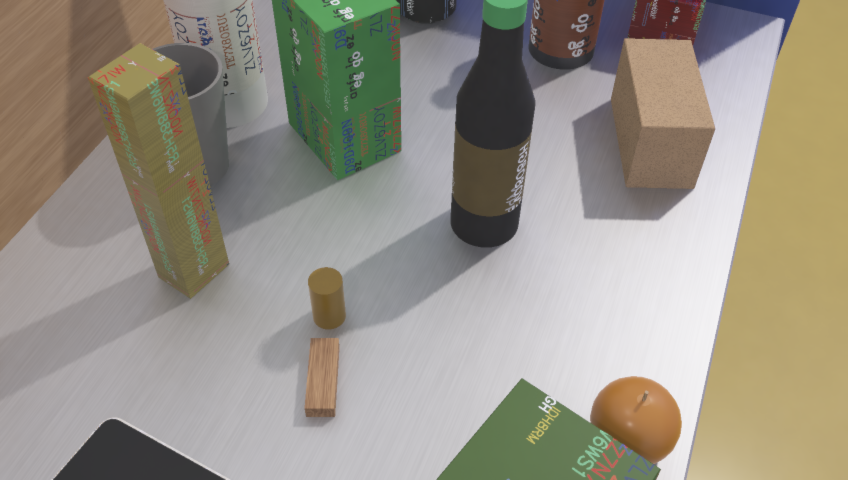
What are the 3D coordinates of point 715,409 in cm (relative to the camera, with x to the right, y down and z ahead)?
(49.8, 28.9, 151.1)

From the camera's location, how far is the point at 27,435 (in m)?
0.638

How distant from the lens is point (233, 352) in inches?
26.99

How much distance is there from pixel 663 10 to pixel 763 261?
3.217 feet

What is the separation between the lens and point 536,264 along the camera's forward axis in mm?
746

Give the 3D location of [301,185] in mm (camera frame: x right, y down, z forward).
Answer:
(-111, -49, 802)

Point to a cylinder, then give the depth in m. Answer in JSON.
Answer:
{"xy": [327, 298], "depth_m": 0.669}

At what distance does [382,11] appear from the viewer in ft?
2.304

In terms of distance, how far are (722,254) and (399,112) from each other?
30.7 cm

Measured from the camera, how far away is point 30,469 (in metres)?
0.621

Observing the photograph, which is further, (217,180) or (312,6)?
(217,180)

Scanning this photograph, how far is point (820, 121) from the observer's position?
1989 mm

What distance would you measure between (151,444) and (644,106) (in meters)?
0.483

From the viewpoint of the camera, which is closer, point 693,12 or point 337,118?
point 337,118

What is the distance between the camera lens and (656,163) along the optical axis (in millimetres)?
780

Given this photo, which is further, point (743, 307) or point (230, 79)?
point (743, 307)

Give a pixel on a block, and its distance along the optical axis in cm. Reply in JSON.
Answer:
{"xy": [322, 377], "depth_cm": 65.7}

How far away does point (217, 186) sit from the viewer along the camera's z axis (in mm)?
800

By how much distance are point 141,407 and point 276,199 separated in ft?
0.735
